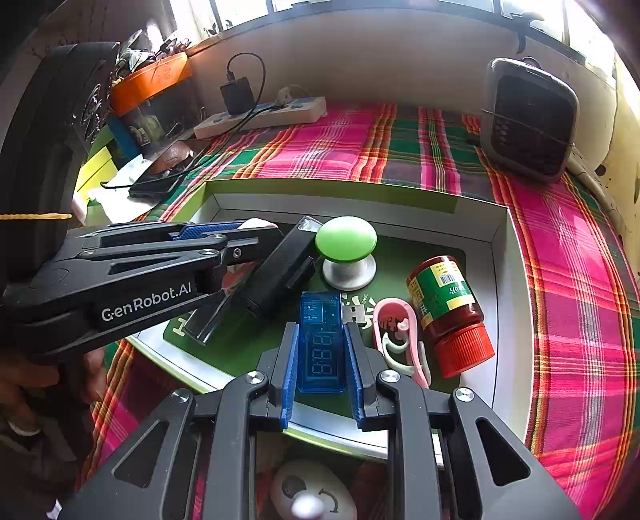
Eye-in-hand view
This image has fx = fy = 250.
What's the camera's distance to the surface at (319, 353)?
[A] 0.03 m
[B] 0.11 m
[C] 0.06 m
[D] 0.02 m
[B]

If I drew a straight line from the pink clipper at (400, 343) to the red-capped jar at (447, 312), how long would it be?
0.03 m

does the surface at (306, 288) sit closer to the lens than the pink clipper at (400, 343) does
[A] Yes
[B] No
[B]

Is distance camera to the surface at (329, 195) smaller than 0.3 m?
[A] No
[B] Yes
[B]

What's the z-distance of the blue USB meter at (322, 340) from the camera?
[A] 0.12 m
[B] 0.06 m
[A]

Say the depth of the red-capped jar at (447, 312).
[A] 0.06 m
[B] 0.04 m
[C] 0.16 m
[D] 0.10 m
[D]

Check whether the surface at (303, 285) lies at a greater depth than the green-topped knob at (345, 239).
[A] No
[B] Yes
[B]

